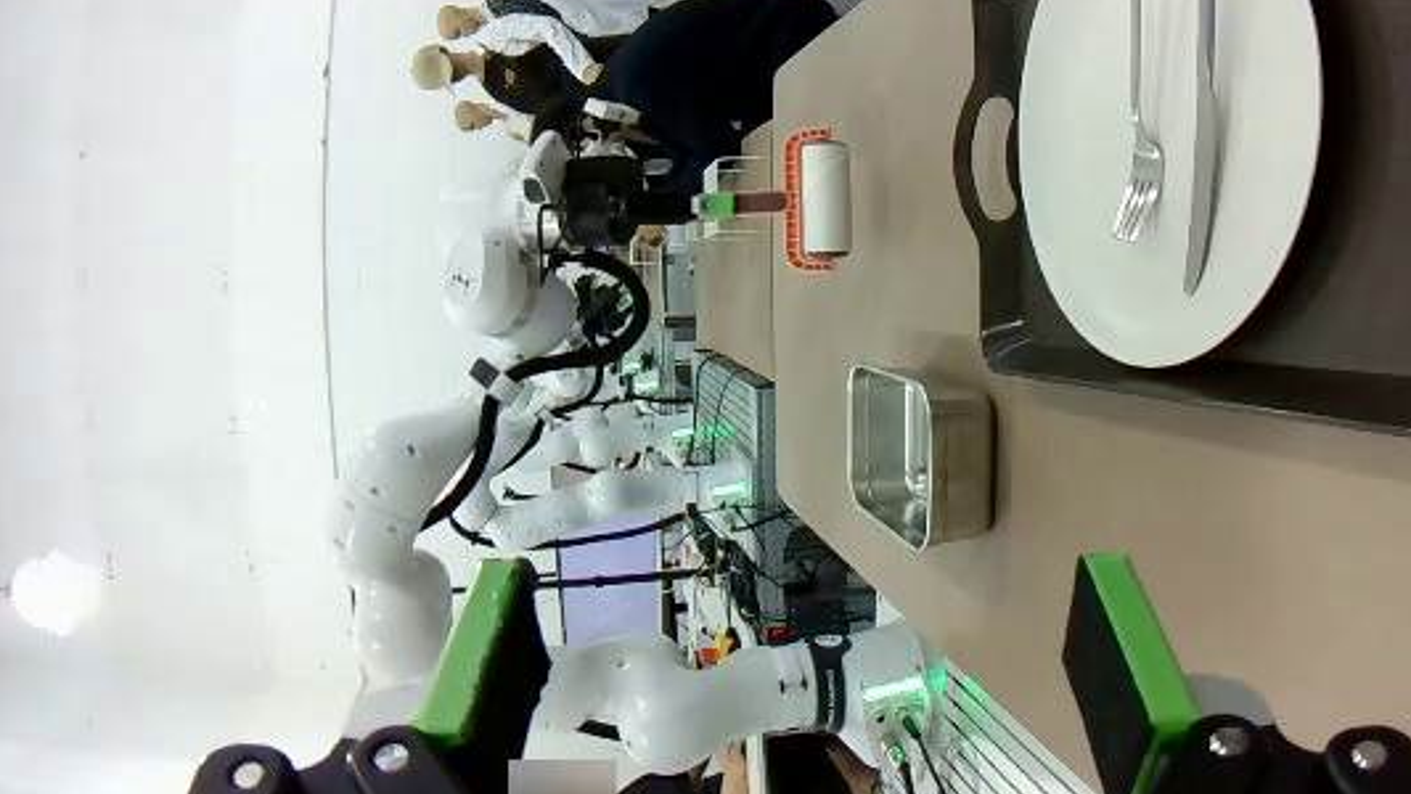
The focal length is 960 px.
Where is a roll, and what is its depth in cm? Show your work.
Position in the image: (824, 162)
Edge pixels: (825, 141), (825, 255)
Span in the image = 255 − 141 = 114 px
Real span ≈ 10.5 cm
Depth = focal length × real span / span in the image = 960 × 10.5 / 114 = 88.4 cm
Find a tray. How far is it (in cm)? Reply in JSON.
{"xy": [1364, 337], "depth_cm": 35.8}
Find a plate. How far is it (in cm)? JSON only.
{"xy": [1118, 289], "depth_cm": 50.8}
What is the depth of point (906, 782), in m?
1.169
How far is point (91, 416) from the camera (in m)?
3.598
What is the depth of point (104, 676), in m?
3.595
